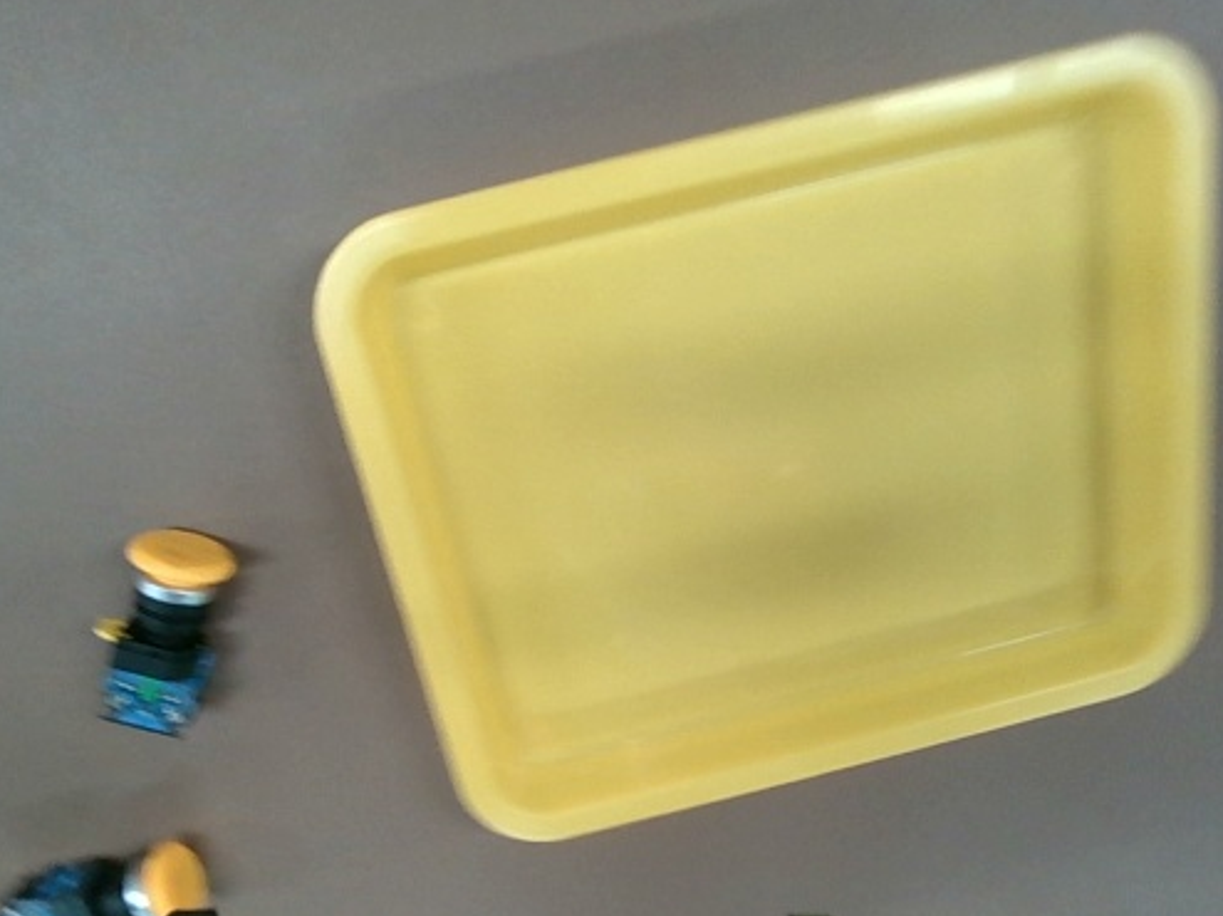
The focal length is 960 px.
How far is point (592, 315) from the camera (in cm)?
37.4
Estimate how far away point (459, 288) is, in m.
0.366
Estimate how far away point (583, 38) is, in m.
0.341
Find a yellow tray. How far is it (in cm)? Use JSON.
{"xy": [372, 436], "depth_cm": 35.3}
